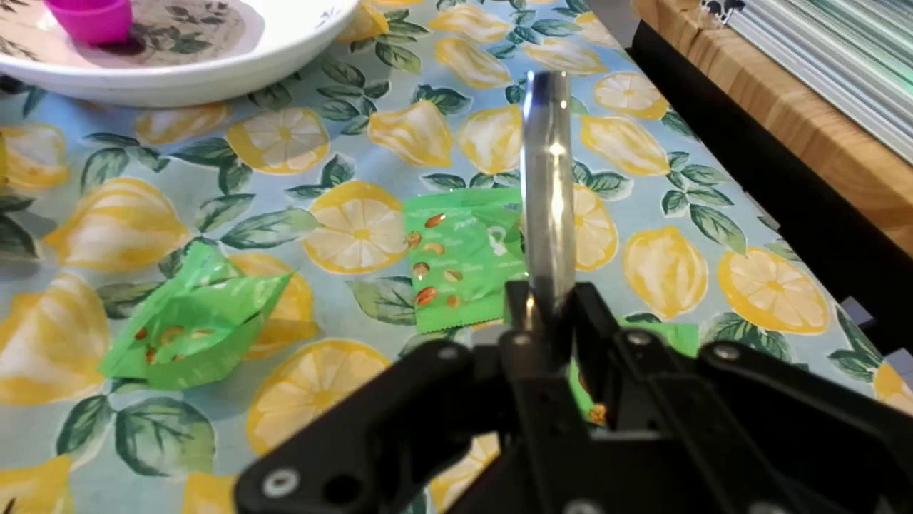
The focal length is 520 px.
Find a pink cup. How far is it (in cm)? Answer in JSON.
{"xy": [96, 20], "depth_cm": 40.5}
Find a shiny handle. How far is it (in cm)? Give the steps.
Location: (546, 161)
Opposite edges: (544, 71), (550, 323)
Size in pixels = sqrt((550 - 544)^2 + (323 - 71)^2) = 252 px
True size: about 7.7 cm
Distance = focal length * true size / size in pixels = 520 * 7.7 / 252 = 15.9 cm
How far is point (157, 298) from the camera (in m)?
0.29
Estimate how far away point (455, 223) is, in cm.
34.5
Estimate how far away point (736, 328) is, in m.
0.35
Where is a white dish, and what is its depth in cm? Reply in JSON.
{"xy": [210, 48], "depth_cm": 45.0}
